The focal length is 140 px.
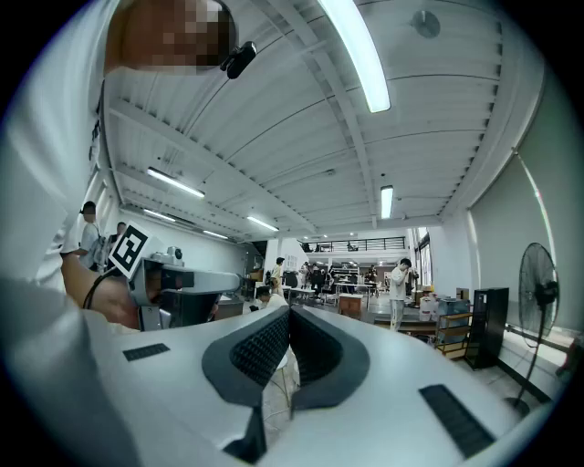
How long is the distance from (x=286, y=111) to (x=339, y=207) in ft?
8.159

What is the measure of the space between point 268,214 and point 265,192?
1.287 m

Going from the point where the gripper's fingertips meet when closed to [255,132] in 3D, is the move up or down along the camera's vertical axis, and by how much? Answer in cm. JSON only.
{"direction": "up", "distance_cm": 138.7}

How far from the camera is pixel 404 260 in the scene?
2.354 m

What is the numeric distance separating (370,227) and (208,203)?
15.519ft

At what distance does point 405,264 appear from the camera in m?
2.287

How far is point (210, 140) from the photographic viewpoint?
5.135 ft

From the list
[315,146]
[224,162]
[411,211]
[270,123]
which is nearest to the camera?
[270,123]

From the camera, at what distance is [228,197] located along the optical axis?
3.146m

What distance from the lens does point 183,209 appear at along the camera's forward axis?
151.32 inches

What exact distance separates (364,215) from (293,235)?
2.455m

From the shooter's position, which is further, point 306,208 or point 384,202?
point 306,208

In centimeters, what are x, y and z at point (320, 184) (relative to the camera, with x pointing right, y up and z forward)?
(52.7, 97.1, 247.4)

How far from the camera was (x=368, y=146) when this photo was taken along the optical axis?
4.943 ft

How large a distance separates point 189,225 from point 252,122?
495.8 cm

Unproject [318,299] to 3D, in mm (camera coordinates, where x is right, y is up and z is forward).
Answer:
(952, -2408, 4883)

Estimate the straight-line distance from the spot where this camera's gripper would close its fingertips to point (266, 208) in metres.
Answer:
3.672

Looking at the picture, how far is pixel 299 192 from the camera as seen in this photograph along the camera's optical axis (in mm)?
2825

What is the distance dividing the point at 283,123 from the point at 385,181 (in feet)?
6.355

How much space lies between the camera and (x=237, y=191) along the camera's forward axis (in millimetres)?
2907

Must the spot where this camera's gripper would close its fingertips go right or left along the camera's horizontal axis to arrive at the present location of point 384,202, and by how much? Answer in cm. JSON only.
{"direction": "right", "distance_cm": 163.5}

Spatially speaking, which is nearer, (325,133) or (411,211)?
(325,133)

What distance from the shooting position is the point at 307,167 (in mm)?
2079

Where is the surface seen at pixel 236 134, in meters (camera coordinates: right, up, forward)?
(-0.744, 1.352, 1.507)

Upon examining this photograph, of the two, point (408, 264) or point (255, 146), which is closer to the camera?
point (255, 146)

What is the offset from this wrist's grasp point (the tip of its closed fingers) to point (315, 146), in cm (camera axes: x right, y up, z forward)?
(31.2, 127.6, 155.7)

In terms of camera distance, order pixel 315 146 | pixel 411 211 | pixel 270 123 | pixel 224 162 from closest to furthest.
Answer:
pixel 270 123, pixel 315 146, pixel 224 162, pixel 411 211
